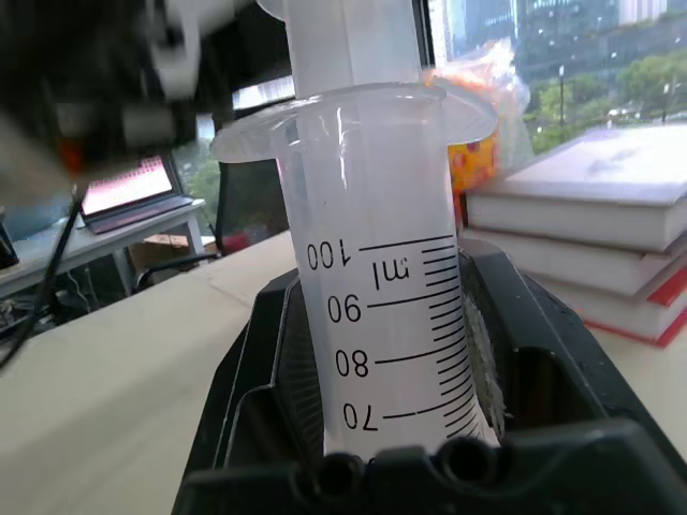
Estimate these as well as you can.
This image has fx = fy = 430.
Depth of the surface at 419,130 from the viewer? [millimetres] 81 mm
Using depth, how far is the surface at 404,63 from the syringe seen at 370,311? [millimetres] 48 mm
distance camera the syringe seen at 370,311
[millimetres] 79 mm
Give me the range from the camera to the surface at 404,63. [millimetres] 82 mm
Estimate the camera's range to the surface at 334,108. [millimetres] 78 mm
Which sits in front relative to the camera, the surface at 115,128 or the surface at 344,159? the surface at 344,159
